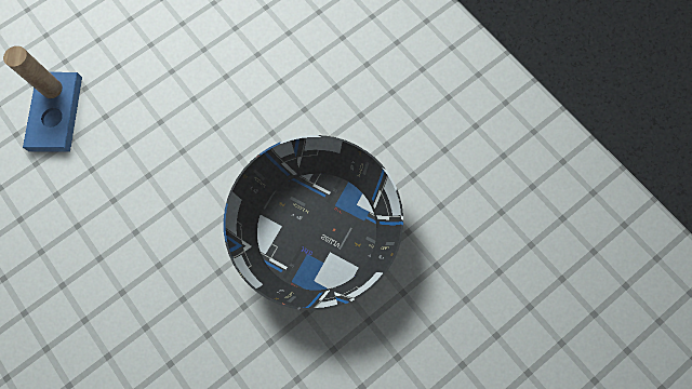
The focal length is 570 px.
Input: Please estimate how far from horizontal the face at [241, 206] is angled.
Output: Roughly 65°.
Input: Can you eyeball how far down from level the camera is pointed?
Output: Roughly 73°.
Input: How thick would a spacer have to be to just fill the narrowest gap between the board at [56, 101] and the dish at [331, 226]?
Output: Roughly 5.7 in.
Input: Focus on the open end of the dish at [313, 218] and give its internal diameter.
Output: Roughly 4.6 in.
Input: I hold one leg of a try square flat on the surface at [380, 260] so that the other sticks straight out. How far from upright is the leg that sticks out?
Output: Roughly 65°.
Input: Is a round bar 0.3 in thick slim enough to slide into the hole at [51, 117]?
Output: Yes.
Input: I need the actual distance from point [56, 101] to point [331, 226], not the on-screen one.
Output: Roughly 9.3 in.
